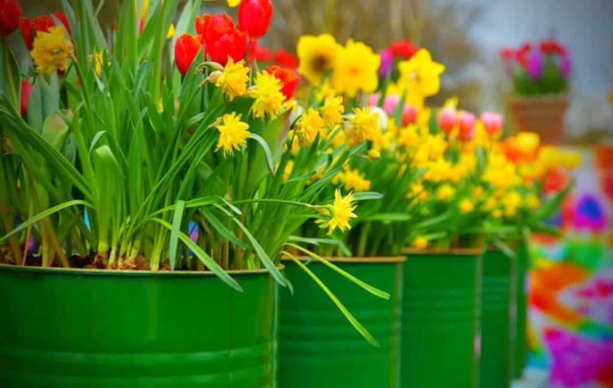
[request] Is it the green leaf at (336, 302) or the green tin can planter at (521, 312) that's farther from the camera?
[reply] green tin can planter
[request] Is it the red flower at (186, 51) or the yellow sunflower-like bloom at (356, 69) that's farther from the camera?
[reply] yellow sunflower-like bloom
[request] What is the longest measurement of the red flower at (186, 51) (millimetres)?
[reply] 51
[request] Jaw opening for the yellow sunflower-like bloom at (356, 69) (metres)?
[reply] 0.080
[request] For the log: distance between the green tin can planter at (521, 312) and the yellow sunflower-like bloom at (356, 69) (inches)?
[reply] 63.8
